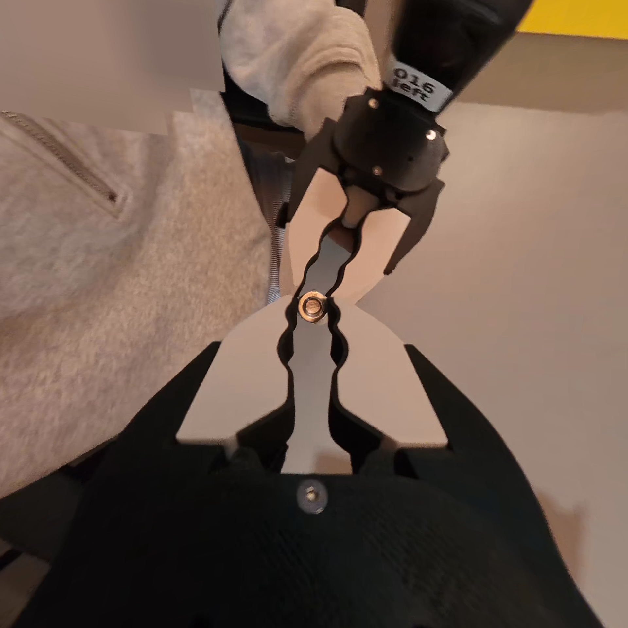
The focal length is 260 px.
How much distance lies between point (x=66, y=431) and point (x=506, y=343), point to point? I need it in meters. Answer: Around 0.396 meters, point to point.
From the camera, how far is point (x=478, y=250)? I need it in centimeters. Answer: Point (x=478, y=250) sits about 29.7 centimeters away.
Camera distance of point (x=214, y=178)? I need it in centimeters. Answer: The camera is 28.3 centimeters from point (x=214, y=178).
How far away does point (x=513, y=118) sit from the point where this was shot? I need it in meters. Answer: I'd estimate 0.296 meters.
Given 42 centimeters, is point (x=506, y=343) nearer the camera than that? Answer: yes
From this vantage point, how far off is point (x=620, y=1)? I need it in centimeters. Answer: Roughly 25.1 centimeters from the viewpoint.
